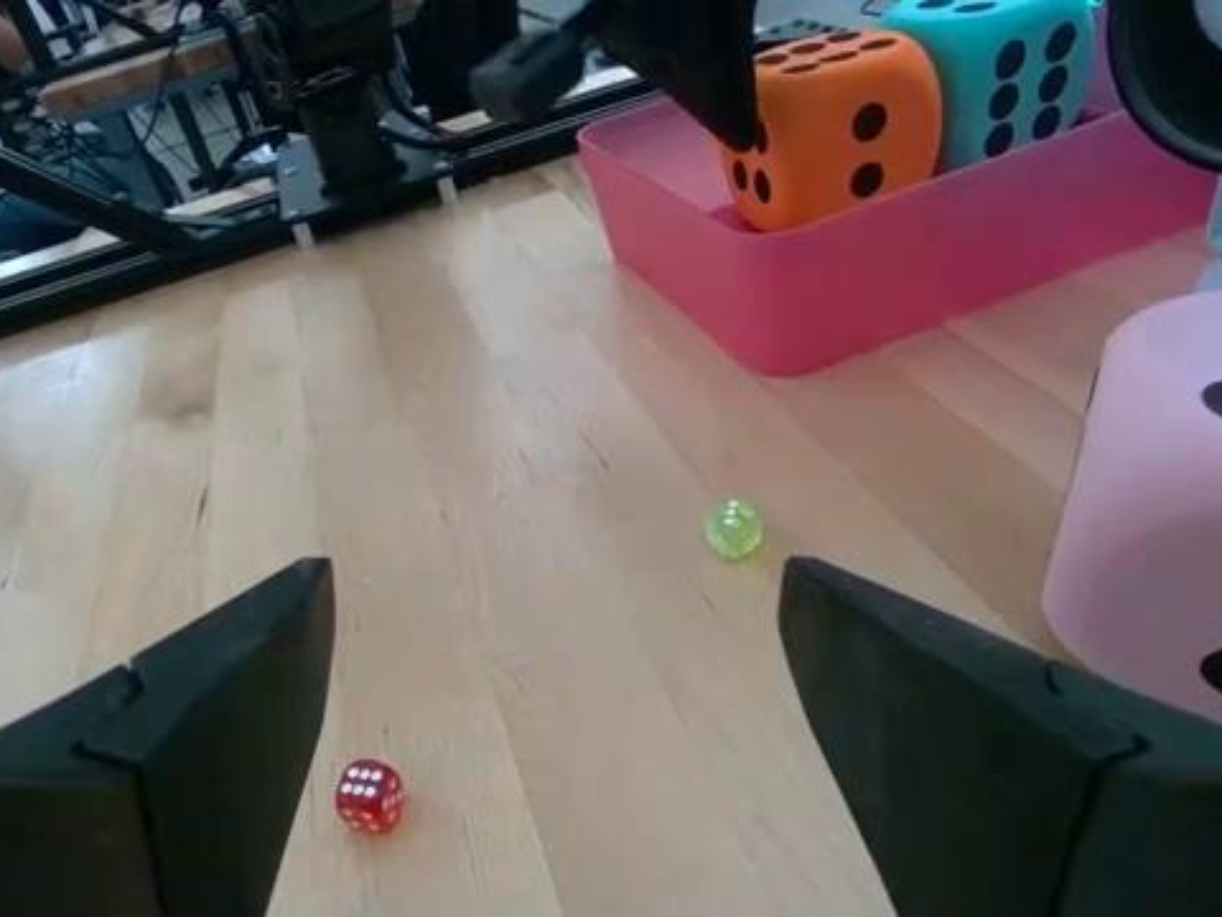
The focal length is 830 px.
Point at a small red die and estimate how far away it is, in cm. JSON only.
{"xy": [372, 785], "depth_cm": 21.9}
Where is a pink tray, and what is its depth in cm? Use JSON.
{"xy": [808, 294], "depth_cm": 32.1}
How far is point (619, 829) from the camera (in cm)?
20.6
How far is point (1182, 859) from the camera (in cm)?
5.3
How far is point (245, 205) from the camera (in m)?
0.631
